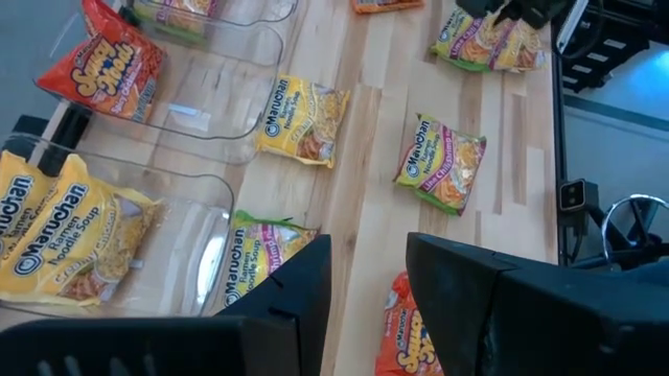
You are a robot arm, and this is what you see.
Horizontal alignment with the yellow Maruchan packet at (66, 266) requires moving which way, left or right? left
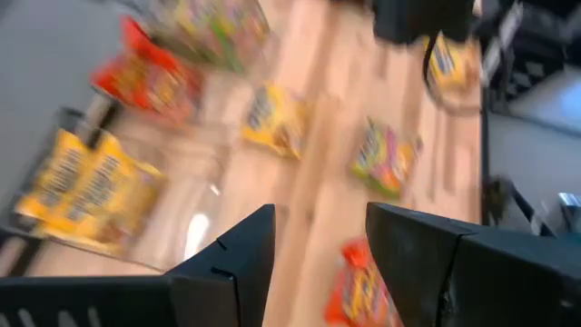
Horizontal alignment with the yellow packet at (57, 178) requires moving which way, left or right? left
